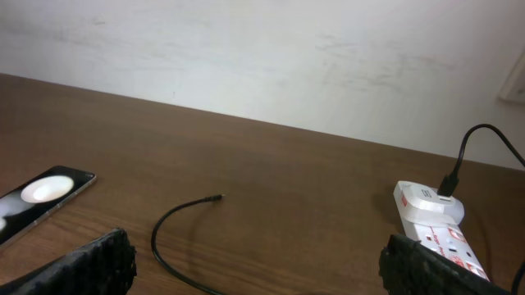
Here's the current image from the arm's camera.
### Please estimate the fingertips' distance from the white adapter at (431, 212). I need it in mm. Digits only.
316

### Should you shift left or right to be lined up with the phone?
left

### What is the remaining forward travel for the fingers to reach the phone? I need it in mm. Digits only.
191

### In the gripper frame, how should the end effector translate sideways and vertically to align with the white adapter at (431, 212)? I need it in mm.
210 right; 138 down

